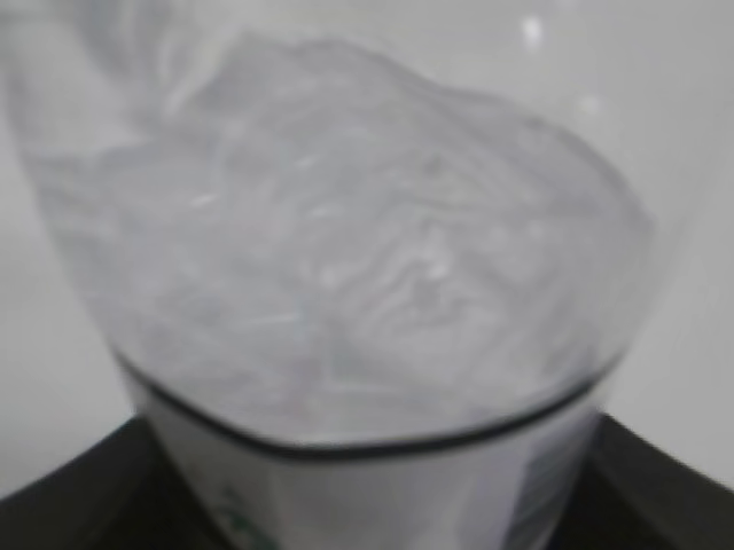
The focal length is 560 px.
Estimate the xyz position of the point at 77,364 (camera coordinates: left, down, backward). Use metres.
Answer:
(0.127, 0.048, -0.246)

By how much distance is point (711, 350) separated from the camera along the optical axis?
0.35 m

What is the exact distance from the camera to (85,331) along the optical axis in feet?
0.85

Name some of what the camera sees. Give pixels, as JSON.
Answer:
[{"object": "bottle", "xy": [367, 276]}]

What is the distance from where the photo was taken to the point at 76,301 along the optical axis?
0.870ft

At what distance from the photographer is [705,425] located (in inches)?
13.39

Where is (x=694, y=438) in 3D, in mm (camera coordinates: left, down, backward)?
(-193, 110, -338)

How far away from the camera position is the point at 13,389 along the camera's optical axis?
0.22 meters

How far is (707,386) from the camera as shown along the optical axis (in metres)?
0.35

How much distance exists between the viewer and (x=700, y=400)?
34.4 centimetres

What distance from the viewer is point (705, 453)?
0.34 m
